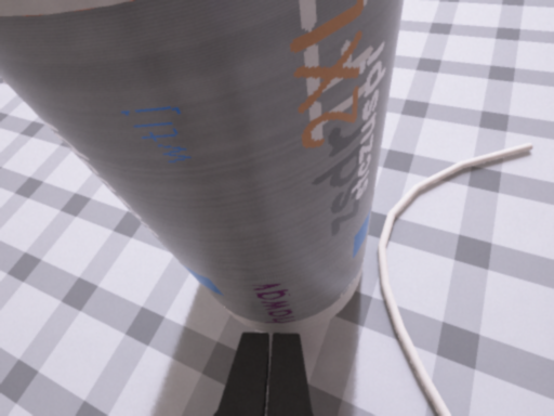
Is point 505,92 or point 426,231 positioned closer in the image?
point 426,231

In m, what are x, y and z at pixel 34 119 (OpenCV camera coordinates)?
(-0.151, -0.055, 0.210)

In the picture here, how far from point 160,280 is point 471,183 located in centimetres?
13.3

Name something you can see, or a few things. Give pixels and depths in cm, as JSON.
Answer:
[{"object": "bottle", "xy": [224, 131], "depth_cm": 3.7}]

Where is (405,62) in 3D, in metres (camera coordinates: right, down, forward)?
(0.071, -0.080, 0.186)

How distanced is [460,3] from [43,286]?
272mm

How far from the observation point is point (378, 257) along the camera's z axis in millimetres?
128

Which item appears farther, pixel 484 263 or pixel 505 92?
pixel 505 92

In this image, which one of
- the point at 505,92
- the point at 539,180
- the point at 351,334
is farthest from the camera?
the point at 505,92

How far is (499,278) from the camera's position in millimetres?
117

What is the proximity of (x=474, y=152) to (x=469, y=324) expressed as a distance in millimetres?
76

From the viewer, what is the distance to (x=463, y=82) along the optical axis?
17.1 centimetres

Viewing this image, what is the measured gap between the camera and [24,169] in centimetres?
18.6

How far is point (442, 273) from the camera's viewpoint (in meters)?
0.121

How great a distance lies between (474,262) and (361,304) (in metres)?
0.044

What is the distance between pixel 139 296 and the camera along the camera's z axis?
5.30 inches

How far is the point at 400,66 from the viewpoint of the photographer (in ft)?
0.606

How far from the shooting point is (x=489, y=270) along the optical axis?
119 millimetres
